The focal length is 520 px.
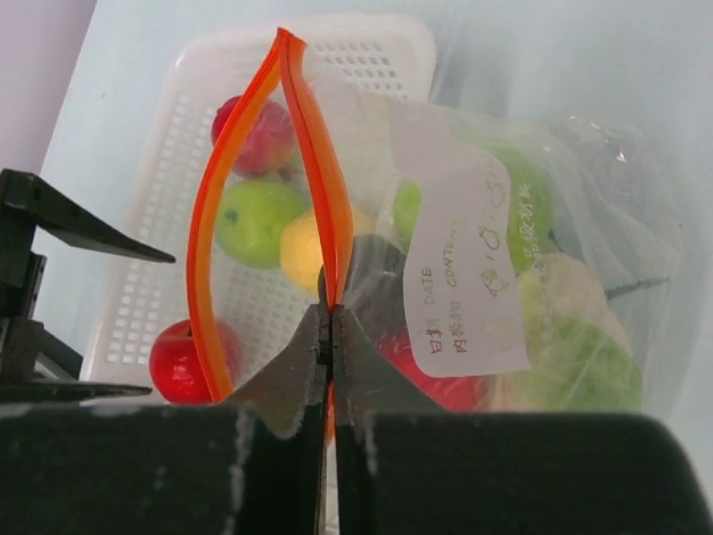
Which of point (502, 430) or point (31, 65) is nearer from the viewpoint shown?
point (502, 430)

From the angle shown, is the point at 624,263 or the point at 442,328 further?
the point at 624,263

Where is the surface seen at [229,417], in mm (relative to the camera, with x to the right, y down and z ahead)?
(-9, 10, 35)

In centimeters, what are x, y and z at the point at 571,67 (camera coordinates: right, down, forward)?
(15.7, -14.7, 37.9)

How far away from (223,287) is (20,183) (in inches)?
7.32

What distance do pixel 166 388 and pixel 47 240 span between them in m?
0.421

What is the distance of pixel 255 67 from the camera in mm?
436

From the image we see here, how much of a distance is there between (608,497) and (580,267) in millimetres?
297

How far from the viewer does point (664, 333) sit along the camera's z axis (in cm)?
32.2

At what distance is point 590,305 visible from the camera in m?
0.291

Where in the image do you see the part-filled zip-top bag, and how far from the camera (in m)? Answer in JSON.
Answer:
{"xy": [576, 231], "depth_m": 0.346}

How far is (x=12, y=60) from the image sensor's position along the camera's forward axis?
0.741 meters

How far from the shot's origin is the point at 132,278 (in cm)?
46.0

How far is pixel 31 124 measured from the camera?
2.583ft

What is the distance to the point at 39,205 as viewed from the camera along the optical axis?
0.291m

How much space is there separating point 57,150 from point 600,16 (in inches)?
28.62

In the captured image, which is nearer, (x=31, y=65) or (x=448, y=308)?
(x=448, y=308)

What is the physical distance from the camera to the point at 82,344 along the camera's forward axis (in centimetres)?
61.8
